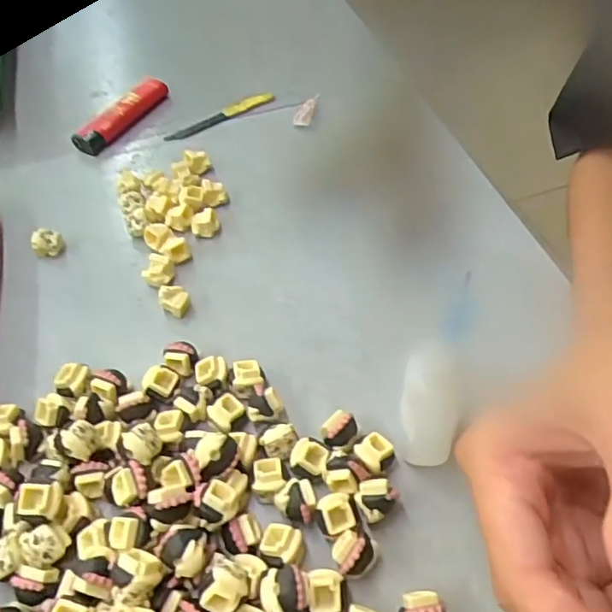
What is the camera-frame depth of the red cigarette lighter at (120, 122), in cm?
40.2
